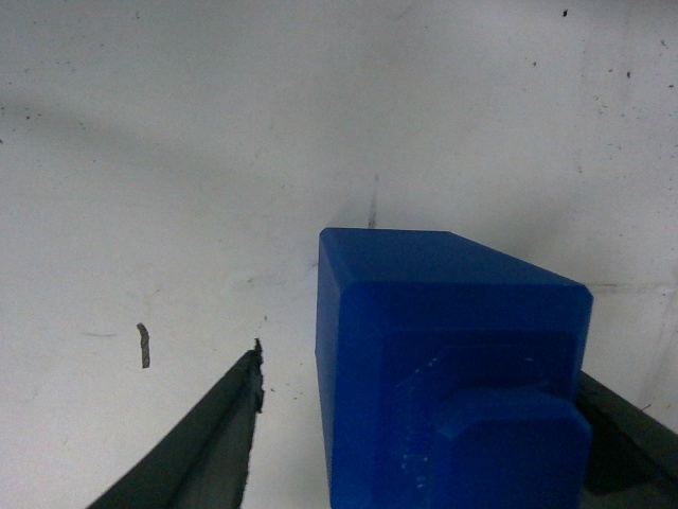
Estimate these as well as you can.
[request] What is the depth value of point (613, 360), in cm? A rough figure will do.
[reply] Estimated at 16 cm.
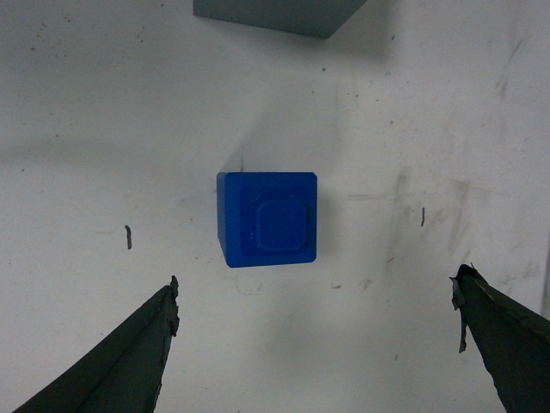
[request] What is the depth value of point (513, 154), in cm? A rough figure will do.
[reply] Estimated at 29 cm.
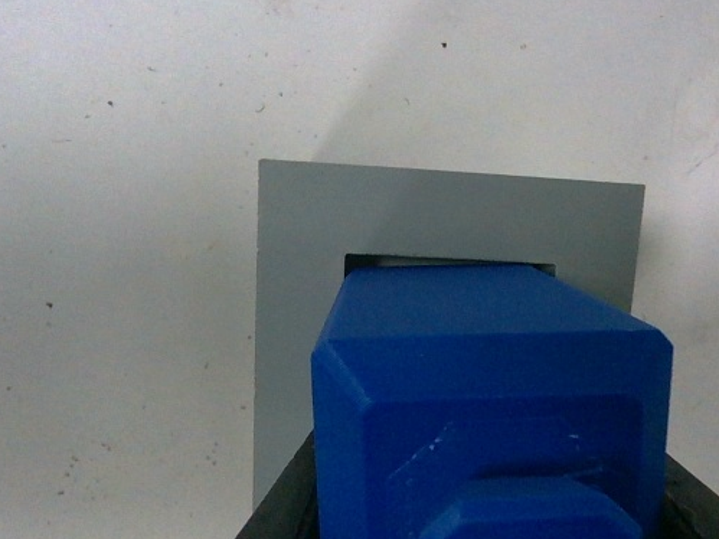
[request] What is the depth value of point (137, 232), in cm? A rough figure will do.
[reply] Estimated at 21 cm.
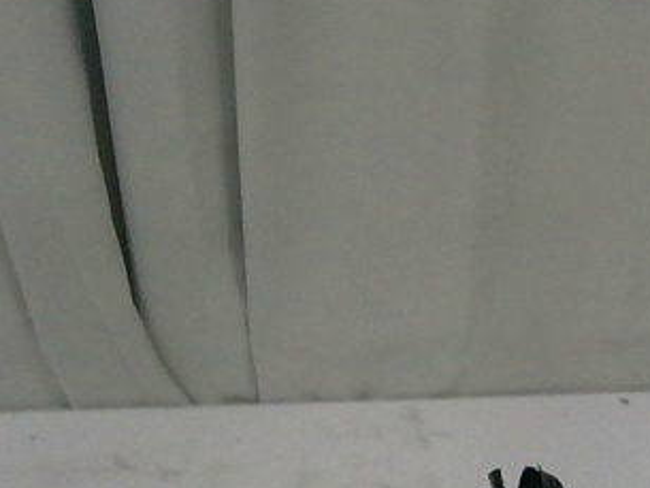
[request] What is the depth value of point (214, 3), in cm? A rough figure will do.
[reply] Estimated at 43 cm.
